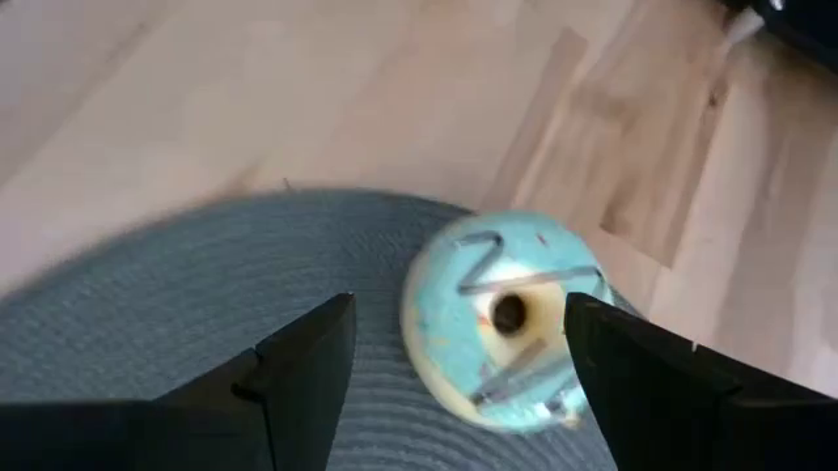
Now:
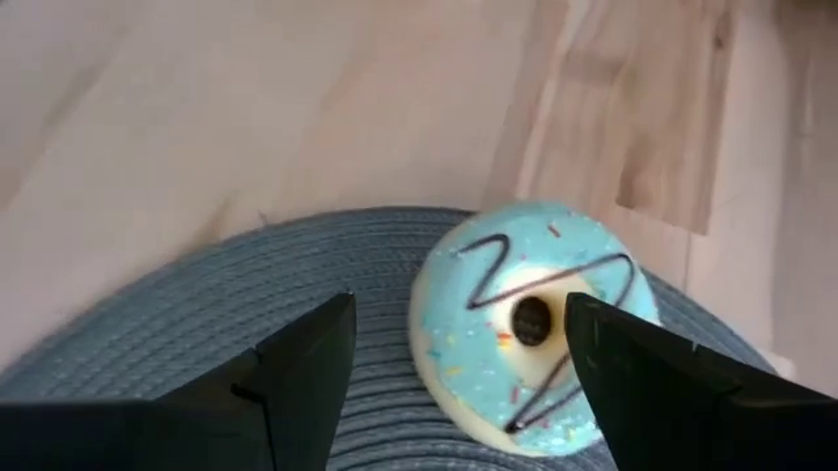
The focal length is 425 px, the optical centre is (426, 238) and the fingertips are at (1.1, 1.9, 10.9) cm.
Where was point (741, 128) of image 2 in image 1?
[718, 182]
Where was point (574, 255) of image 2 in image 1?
[555, 263]
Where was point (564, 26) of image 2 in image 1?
[582, 61]
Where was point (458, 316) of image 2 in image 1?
[448, 298]
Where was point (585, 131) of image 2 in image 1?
[584, 158]
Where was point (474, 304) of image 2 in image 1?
[463, 290]
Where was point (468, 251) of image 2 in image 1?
[464, 243]
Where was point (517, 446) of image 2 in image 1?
[478, 414]
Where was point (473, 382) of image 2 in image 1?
[450, 355]
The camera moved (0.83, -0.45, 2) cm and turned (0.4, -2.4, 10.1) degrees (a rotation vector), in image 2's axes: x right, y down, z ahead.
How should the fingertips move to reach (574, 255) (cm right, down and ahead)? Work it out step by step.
In image 1: (555, 263)
Lens distortion: small
Corrected for the turn = (555, 263) rotated by (-0.4, 2.4, -10.1) degrees = (577, 241)
Parallax in y = 241 - 255 = -14 px
Pixels from centre = 241 - 238 = 3 px
Depth = (focal length * move down - pixels from centre * move ahead) / parallax = (425 * (-0.45) - 3 * 2) / (-14) = (-191.25 - 6) / (-14) = -197.25 / (-14) = 14.1 cm
Right of the camera = (x - centre x) * depth / focal length = (574 - 426) * 14.1 / 425 = 4.9 cm
Down from the camera = (y - centre y) * depth / focal length = (255 - 238) * 14.1 / 425 = 0.6 cm
Offset = (right, down, depth) - fingertips = (4.9, 0.6, 14.1) - (1.1, 1.9, 10.9) = (3.8, -1.3, 3.2) cm
Between the fingers? no
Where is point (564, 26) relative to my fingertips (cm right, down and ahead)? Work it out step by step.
In image 1: (582, 61)
Lens distortion: small
Corrected for the turn = (582, 61) rotated by (-0.4, 2.4, -10.1) degrees = (568, 35)
Parallax in y = 35 - 26 = 9 px, too small to triangulate
Estimated depth ~ 21.9 cm
Right of the camera = (x - centre x) * depth / focal length = (564 - 426) * 21.9 / 425 = 7.1 cm
Down from the camera = (y - centre y) * depth / focal length = (26 - 238) * 21.9 / 425 = -10.9 cm
Offset = (right, down, depth) - fingertips = (7.1, -10.9, 21.9) - (1.1, 1.9, 10.9) = (6.0, -12.8, 11.0) cm
Between the fingers? no
